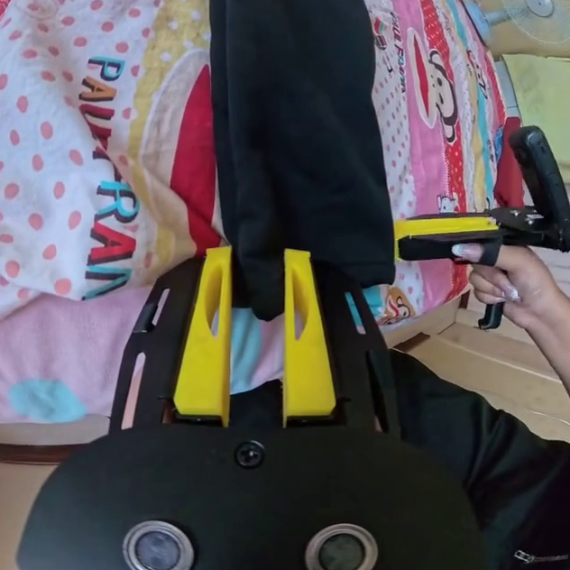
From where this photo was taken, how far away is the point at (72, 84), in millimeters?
94
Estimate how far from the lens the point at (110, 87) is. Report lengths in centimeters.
11.3
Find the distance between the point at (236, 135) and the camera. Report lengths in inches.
5.5
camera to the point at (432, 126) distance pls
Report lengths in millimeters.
378
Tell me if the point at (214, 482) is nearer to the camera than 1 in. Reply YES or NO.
NO
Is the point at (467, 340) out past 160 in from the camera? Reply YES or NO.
NO
